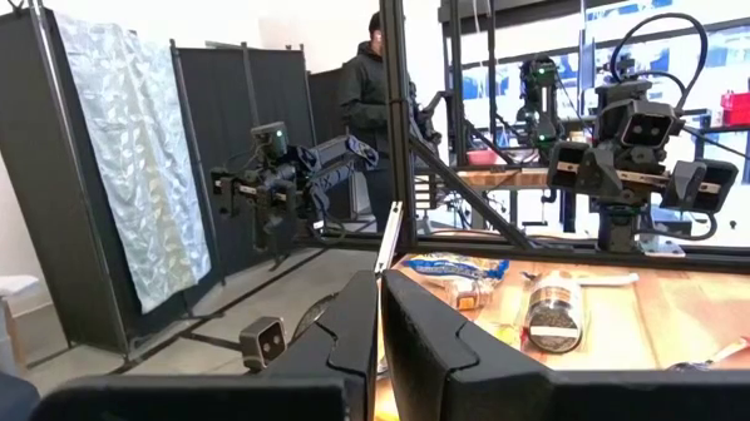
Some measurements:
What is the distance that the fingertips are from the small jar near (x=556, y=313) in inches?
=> 16.1
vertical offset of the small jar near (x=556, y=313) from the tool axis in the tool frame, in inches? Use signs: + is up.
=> -7.6
